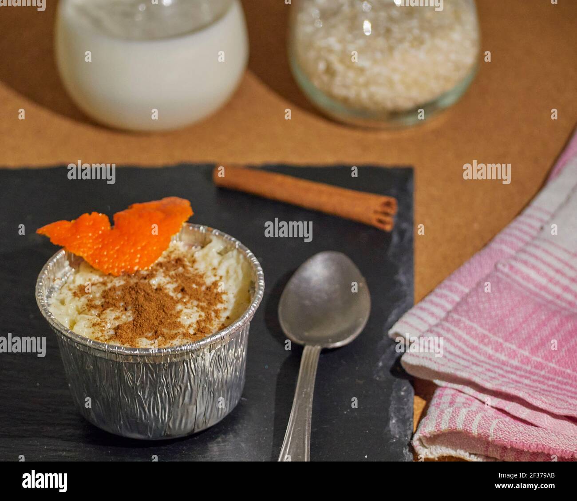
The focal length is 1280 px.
> Measure how far the foil cup rim seen at (165, 351) and the rice pudding seen at (159, 297) are from each other. Use m. Use a full sentence.
The Euclidean distance from the foil cup rim seen at (165, 351) to the rice pudding seen at (159, 297) measures 0.036 m.
> Quick one: depth of the orange peel garnish in m? Use a full sentence.
The z-distance from the camera to the orange peel garnish is 0.460 m.
> How far from the camera would you say the rice pudding is in m? Use a full sentence.
The distance from the camera to the rice pudding is 0.449 m.
> Which would the camera see as farther away: the foil cup rim or the cinnamon stick? Use a full sentence.
Of the foil cup rim and the cinnamon stick, the one with the larger depth is the cinnamon stick.
> Which of the dessert cup seen at (153, 370) and pixel (27, 303) is the camera farther from? Use a full sentence.
Measured from the camera, the farther of the dessert cup seen at (153, 370) and pixel (27, 303) is pixel (27, 303).
